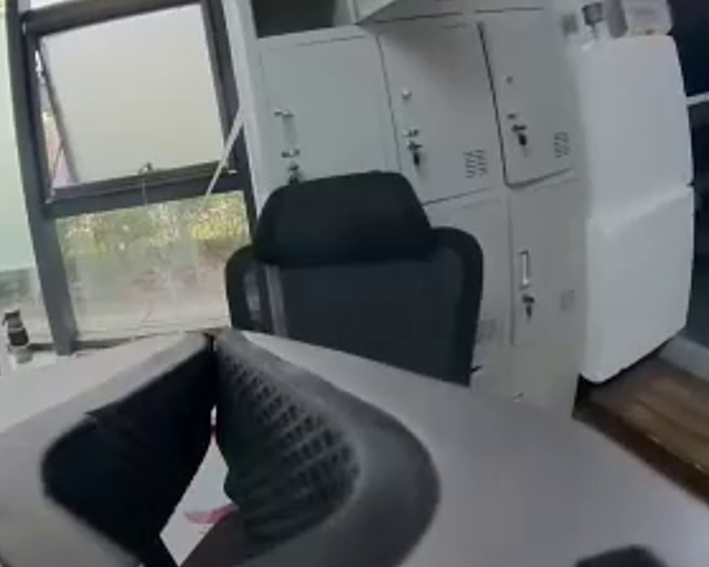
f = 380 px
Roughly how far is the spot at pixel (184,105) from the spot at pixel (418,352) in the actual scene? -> 1.34 m
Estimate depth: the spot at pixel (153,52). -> 1.28 m
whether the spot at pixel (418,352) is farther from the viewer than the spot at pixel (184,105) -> No
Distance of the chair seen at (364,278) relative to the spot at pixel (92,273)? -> 1.33 m
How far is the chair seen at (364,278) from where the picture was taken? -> 0.84 m
